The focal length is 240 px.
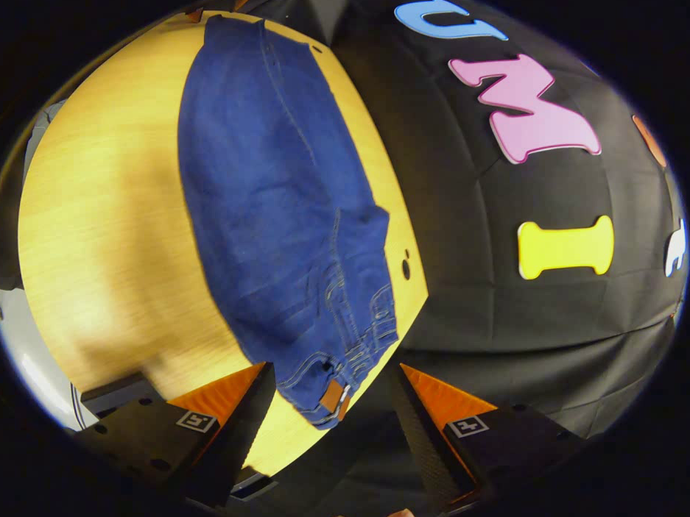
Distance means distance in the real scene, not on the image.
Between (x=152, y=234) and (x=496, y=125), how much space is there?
681 millimetres

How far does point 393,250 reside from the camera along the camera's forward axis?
526 millimetres

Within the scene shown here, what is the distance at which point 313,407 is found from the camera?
0.664ft

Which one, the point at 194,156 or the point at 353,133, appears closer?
the point at 194,156

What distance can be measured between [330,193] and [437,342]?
683 millimetres

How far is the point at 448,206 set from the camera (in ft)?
1.902

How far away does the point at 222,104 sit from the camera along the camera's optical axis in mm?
182

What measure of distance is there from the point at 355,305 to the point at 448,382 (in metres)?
0.528

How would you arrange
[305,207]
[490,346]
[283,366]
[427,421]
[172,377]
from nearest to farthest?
1. [427,421]
2. [172,377]
3. [283,366]
4. [305,207]
5. [490,346]

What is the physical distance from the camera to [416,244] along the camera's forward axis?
26.52 inches

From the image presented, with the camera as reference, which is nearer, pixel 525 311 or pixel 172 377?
pixel 172 377

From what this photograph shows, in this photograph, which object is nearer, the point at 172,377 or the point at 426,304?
the point at 172,377

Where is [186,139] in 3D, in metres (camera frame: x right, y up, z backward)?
(-0.147, 0.131, -0.158)

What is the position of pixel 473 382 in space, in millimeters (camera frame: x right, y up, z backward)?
(394, -417, -544)

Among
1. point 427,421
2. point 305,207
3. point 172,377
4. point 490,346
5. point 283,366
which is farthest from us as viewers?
point 490,346

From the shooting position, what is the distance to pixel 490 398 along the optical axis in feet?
1.534

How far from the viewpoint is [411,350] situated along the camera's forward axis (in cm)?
75.5

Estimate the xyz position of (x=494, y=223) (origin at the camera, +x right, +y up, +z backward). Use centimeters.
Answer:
(38.5, 10.3, -51.5)

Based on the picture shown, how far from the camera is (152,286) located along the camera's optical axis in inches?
5.18

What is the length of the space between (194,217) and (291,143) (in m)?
0.184

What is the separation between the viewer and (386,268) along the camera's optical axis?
1.474ft

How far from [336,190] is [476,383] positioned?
70.7 centimetres

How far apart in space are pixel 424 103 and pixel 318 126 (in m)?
0.361
